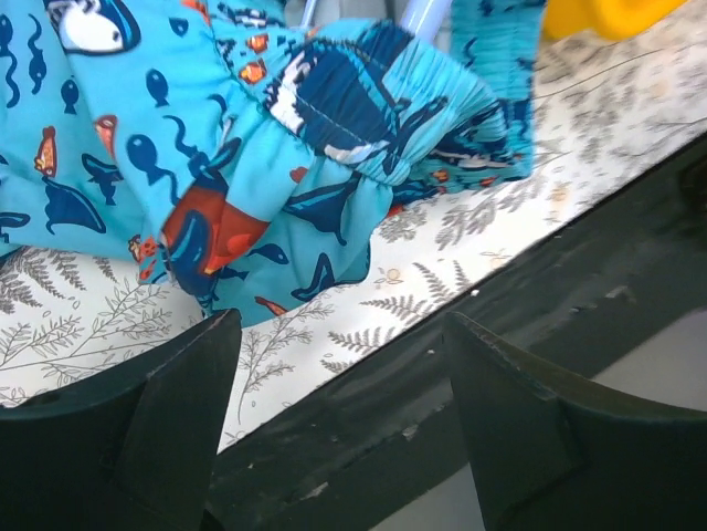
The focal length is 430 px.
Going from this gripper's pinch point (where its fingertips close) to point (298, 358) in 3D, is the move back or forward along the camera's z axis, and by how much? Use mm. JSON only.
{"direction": "forward", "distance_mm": 133}

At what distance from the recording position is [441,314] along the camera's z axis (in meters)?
0.296

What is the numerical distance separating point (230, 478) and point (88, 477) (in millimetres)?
255

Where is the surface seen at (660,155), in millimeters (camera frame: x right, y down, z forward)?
(224, -81, 304)

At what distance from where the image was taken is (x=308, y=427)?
29.5cm

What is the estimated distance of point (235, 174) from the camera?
13.1cm

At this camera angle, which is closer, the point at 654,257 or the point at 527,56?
the point at 527,56

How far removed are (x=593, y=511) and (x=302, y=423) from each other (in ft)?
0.811

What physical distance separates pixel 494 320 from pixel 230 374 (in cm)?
21.7

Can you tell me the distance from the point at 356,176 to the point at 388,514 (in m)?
0.286

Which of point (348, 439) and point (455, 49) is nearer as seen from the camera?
point (455, 49)

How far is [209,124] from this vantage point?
13.6 centimetres

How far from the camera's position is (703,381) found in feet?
1.171

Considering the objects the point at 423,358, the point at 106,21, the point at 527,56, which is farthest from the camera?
the point at 423,358

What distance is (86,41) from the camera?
131mm

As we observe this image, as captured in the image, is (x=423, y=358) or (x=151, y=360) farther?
(x=423, y=358)

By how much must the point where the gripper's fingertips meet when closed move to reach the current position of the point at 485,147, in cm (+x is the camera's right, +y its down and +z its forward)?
(5.4, -6.3, 1.1)

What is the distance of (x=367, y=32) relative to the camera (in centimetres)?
12.3

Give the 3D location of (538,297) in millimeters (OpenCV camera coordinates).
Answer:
(139, 20, 309)

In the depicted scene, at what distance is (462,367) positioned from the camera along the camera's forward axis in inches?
5.15

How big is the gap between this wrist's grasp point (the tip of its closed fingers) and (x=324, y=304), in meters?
0.129

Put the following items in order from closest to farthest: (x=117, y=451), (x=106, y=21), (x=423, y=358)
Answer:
1. (x=117, y=451)
2. (x=106, y=21)
3. (x=423, y=358)

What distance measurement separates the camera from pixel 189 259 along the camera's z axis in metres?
0.140

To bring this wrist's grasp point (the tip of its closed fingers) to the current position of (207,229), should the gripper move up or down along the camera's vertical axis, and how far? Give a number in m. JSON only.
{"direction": "up", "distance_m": 0.031}

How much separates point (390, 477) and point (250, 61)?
289 mm

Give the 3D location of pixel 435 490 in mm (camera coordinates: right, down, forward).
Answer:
(69, 167, 326)

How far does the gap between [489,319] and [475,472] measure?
19.9cm
